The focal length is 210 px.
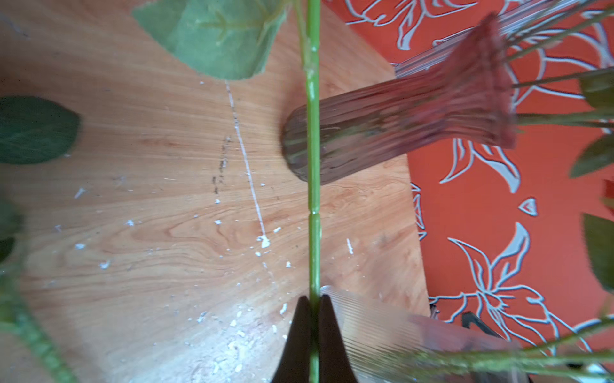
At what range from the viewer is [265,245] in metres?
0.240

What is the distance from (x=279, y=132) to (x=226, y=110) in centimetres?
7.0

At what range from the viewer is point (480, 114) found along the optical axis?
0.151 meters

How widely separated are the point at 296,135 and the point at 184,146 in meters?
0.119

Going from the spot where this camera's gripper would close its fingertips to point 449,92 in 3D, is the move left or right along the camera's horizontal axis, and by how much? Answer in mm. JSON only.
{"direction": "right", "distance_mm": 103}

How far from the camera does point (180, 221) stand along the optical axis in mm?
180

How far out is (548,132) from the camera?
514 mm

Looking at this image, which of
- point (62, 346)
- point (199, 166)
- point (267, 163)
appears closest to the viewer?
point (62, 346)

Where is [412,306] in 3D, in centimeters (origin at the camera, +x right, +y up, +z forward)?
(25.2, -28.8, 54.0)

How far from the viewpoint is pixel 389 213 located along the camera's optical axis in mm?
501

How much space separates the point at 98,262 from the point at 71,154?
67mm

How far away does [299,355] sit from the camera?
64 mm

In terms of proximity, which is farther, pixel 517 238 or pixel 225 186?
pixel 517 238

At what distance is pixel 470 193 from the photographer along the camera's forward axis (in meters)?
0.621

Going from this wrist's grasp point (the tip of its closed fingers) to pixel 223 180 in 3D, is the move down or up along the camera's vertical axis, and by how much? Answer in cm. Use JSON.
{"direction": "up", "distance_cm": 5.4}

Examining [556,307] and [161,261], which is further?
[556,307]

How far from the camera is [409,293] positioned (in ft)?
1.764

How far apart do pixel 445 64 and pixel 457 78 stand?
18mm

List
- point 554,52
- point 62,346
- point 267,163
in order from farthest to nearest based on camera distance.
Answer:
point 554,52 > point 267,163 > point 62,346

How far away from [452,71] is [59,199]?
0.274m

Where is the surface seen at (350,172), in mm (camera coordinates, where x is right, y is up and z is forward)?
(45, 13, 255)

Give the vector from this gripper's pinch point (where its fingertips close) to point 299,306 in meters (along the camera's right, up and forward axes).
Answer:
(-0.004, 0.006, -0.010)

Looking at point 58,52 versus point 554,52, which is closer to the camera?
point 58,52

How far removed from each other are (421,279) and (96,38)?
0.745 m

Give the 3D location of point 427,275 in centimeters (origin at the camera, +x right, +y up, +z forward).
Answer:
(38.1, -28.5, 71.3)

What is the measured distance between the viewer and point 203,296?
186mm

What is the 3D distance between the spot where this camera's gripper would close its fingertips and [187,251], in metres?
0.136
